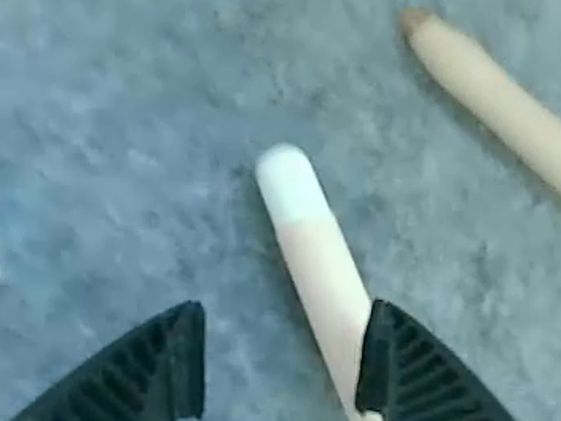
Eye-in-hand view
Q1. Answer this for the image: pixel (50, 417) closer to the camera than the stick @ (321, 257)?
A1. yes

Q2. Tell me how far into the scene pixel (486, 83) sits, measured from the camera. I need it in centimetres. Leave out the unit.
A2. 14.0

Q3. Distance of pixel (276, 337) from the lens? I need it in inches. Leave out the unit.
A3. 5.2

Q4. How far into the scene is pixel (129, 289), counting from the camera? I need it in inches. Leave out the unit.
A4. 5.1

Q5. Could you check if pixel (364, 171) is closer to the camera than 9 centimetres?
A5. no

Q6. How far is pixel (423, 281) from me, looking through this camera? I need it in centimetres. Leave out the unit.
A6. 13.7

